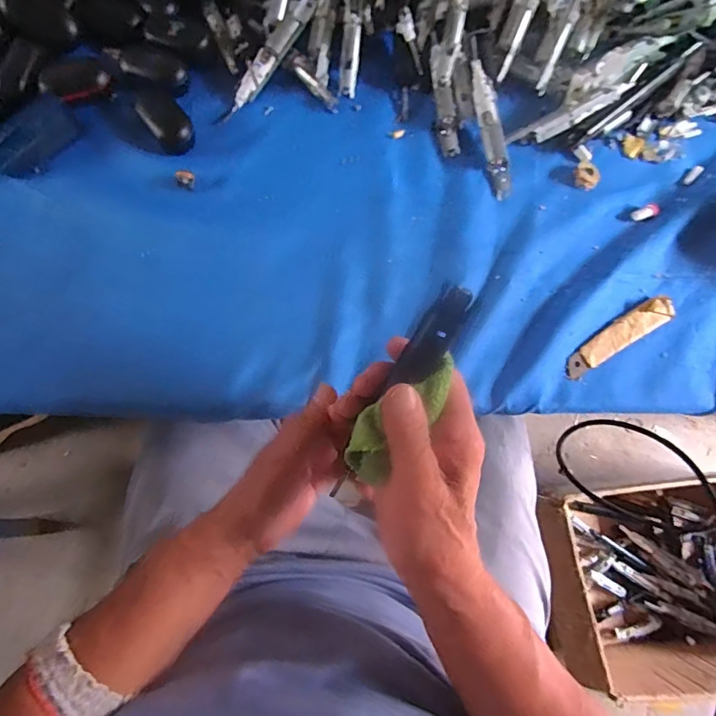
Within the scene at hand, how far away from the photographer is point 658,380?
0.399 metres

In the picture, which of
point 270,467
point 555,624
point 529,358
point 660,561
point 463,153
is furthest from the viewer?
point 660,561

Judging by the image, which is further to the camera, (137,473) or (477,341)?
(137,473)

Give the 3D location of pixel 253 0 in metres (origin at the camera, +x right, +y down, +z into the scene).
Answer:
(-0.107, -0.366, 0.490)

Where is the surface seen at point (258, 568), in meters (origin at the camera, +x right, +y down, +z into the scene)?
(-0.084, 0.178, 0.399)

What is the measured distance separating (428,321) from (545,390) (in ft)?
0.598

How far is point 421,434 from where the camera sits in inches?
10.19

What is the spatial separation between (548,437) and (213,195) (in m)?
0.841

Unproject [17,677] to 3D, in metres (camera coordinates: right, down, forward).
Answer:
(-0.215, 0.202, 0.295)

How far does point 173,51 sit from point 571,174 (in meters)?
0.393

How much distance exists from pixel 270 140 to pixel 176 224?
120mm

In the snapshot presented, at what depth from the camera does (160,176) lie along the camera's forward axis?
1.394ft

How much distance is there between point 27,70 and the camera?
0.432 metres

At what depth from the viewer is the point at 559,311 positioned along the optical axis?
0.406 metres

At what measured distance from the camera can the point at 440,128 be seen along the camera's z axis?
1.476ft

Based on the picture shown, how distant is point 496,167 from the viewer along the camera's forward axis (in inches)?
17.22

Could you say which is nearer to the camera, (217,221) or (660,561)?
(217,221)

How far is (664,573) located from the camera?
88.8 cm

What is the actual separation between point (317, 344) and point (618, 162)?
32.4 cm

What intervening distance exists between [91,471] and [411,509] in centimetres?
96.0

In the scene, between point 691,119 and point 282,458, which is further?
point 691,119

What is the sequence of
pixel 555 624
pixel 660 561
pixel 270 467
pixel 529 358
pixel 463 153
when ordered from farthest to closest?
pixel 660 561
pixel 555 624
pixel 463 153
pixel 529 358
pixel 270 467

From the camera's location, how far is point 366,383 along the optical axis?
0.286 meters
